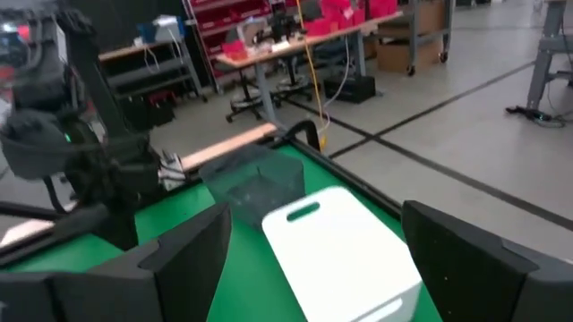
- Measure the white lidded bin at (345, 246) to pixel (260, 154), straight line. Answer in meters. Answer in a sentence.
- The distance of the white lidded bin at (345, 246) from pixel (260, 154) is about 0.32 metres.
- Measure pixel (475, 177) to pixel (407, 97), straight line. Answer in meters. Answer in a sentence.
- The distance of pixel (475, 177) from pixel (407, 97) is about 1.45 metres.
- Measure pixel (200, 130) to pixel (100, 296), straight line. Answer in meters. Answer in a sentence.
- The distance of pixel (200, 130) from pixel (100, 296) is about 3.54 metres.
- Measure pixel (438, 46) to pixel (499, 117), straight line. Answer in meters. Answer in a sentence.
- The distance of pixel (438, 46) from pixel (499, 117) is about 1.71 metres.
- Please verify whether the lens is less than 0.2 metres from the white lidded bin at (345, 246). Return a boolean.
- False
